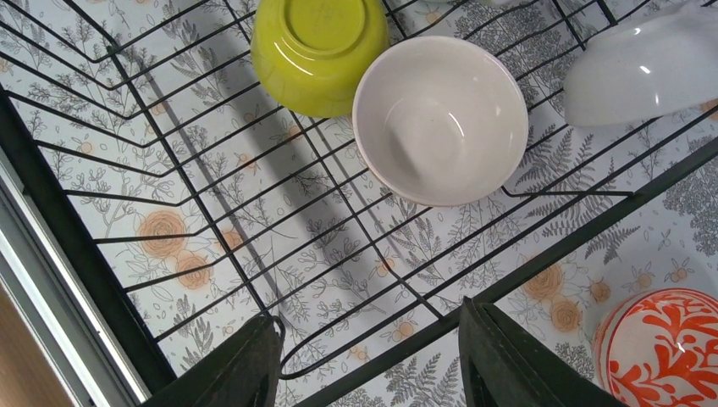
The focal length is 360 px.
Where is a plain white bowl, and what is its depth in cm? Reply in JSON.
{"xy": [439, 114], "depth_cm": 28.7}
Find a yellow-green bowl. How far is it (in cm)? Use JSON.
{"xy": [320, 38], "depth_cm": 24.9}
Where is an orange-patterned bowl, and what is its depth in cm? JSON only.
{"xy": [656, 334], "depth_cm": 31.0}
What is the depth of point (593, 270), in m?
0.33
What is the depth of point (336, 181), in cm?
31.5
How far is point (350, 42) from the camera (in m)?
0.25
